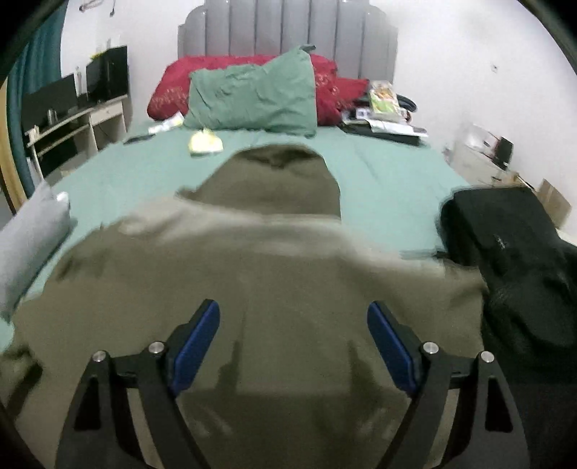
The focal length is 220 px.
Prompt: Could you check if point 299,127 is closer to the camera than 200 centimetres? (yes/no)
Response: Yes.

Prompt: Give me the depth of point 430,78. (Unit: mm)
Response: 1175 millimetres.

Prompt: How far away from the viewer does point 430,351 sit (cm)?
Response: 7.4 centimetres.

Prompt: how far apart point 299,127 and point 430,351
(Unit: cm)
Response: 94.9 centimetres.

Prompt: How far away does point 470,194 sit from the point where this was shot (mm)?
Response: 343 millimetres.

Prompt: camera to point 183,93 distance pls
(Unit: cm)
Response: 103.2 centimetres.

